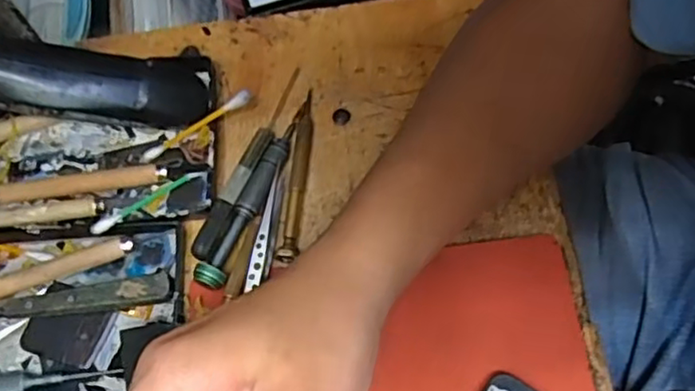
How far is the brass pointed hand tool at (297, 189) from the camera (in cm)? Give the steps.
Edge pixels: (309, 92), (286, 266)
Physical size across the view ≈ 10.2 cm
Apparent size = √((309 - 286)² + (266 - 92)²) = 176 px
Focal length ≈ 640 px
Depth = focal length × physical size / apparent size = 640 × 10.2 / 176 = 37.1 cm
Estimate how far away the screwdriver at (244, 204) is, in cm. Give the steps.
Edge pixels: (285, 132), (206, 289)
Physical size across the view ≈ 9.8 cm
Apparent size = √((285 - 206)² + (289 - 132)²) = 176 px
Depth = focal length × physical size / apparent size = 640 × 9.8 / 176 = 35.6 cm
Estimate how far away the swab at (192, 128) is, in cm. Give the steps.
Edge pixels: (143, 157), (252, 97)
Physical size across the view ≈ 7.2 cm
Apparent size = √((252 - 143)² + (157 - 97)²) = 124 px
Depth = focal length × physical size / apparent size = 640 × 7.2 / 124 = 37.2 cm
